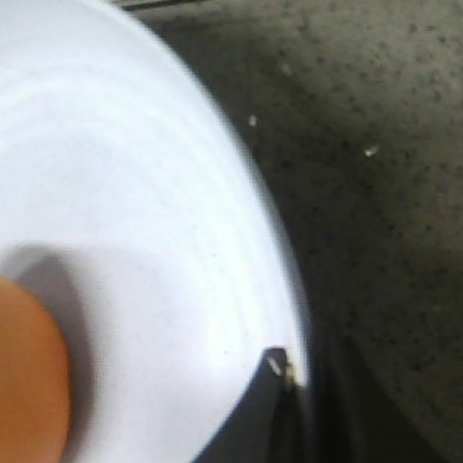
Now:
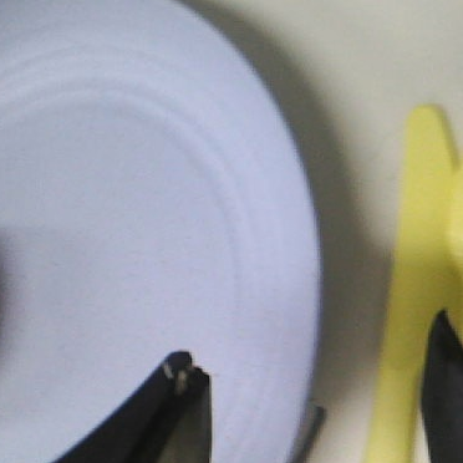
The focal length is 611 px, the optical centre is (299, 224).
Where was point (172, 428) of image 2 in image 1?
on the gripper
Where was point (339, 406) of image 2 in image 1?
out of view
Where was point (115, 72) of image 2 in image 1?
out of view
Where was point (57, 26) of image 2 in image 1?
out of view
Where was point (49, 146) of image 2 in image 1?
out of view
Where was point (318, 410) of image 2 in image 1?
out of view
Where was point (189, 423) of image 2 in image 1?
on the gripper
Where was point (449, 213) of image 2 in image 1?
out of view
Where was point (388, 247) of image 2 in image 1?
out of view
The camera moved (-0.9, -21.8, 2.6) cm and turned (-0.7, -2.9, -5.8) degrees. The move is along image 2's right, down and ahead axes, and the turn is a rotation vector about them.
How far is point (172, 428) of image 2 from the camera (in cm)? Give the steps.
Same point in image 1: it moves with the camera, so can't triangulate
Estimated depth: about 9.3 cm
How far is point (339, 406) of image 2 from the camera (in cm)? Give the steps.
Same point in image 1: out of view, so can't triangulate
Estimated depth: about 19.1 cm
